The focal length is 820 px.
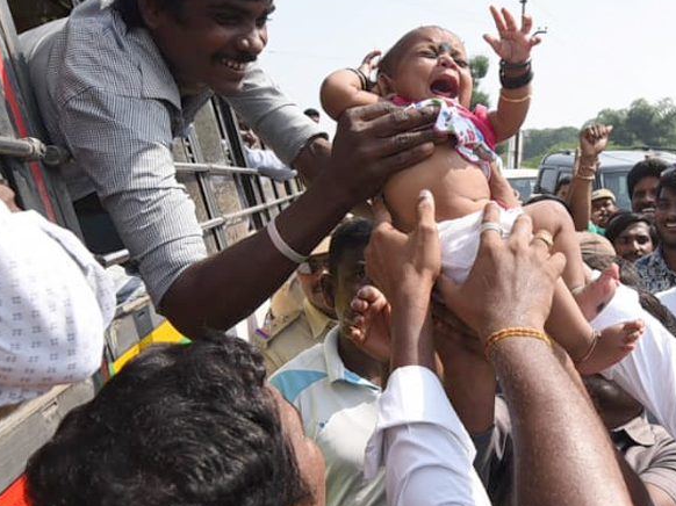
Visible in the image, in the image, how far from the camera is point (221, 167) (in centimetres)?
322

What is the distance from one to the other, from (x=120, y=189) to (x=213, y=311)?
1.14 ft

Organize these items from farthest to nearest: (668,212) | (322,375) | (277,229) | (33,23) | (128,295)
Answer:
(668,212) > (33,23) > (322,375) > (128,295) > (277,229)

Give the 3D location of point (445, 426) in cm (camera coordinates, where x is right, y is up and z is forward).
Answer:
(18, -29, 133)

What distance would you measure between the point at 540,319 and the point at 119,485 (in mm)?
707

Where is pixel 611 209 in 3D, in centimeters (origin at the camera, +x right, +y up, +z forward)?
(304, 48, 887)

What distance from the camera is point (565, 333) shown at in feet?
6.05

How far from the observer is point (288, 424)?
4.22ft

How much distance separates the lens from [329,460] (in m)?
2.23

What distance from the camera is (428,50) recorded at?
248 cm

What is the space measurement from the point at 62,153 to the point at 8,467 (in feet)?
2.68

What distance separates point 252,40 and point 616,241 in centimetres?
422

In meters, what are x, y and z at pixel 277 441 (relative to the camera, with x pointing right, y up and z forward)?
(-0.09, -0.27, 1.18)

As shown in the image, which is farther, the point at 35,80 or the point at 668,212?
the point at 668,212

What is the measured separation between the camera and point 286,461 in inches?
47.1

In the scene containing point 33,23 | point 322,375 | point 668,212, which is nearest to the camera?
point 322,375

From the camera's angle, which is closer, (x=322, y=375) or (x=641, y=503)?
(x=641, y=503)

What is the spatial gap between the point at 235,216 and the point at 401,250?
1.61 m

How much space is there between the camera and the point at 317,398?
97.1 inches

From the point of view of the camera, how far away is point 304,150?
108 inches

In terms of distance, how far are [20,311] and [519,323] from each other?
746mm

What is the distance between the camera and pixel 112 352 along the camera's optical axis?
7.02 ft

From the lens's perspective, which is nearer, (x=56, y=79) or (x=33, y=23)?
(x=56, y=79)
